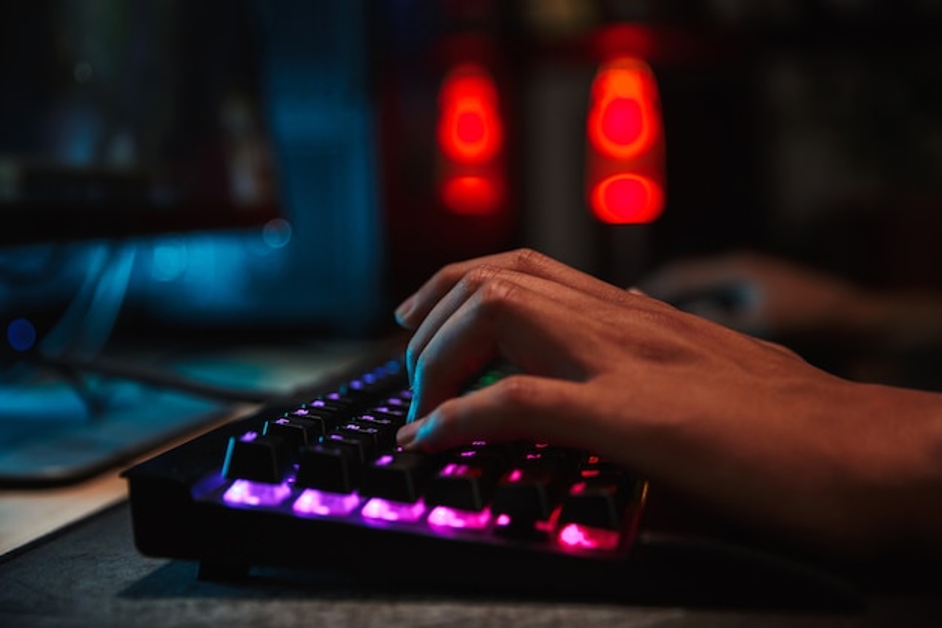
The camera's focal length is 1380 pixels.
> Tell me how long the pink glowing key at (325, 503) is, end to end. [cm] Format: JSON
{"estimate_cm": 1.8}
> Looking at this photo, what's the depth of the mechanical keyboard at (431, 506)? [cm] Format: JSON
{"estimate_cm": 36.2}
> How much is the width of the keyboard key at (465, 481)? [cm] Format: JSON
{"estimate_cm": 1.5}
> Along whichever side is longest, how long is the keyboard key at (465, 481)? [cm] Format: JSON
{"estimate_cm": 2.2}
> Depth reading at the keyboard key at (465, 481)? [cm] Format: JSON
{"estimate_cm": 35.9}
